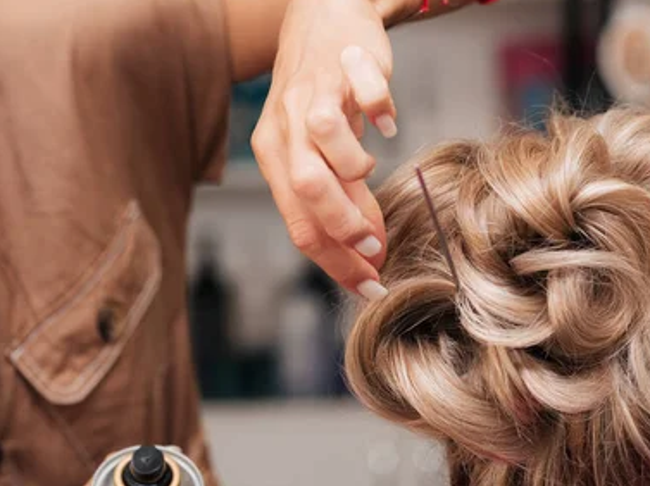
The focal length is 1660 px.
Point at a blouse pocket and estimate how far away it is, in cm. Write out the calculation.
Pixel: (93, 317)
Endpoints: (42, 395), (152, 230)
Size in the image = √((152 - 42)² + (395 - 230)²) = 198 px
Actual size ≈ 10.5 cm
Depth = focal length · actual size / size in the image = 1660 · 10.5 / 198 = 88.0 cm
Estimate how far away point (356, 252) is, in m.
0.740
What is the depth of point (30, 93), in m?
0.858
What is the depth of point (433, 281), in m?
0.770
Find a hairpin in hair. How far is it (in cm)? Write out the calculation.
Pixel: (438, 226)
Endpoints: (416, 168), (459, 286)
Size in the image = √((459 - 416)² + (286 - 168)²) = 126 px
Actual size ≈ 5.8 cm
Depth = focal length · actual size / size in the image = 1660 · 5.8 / 126 = 76.4 cm
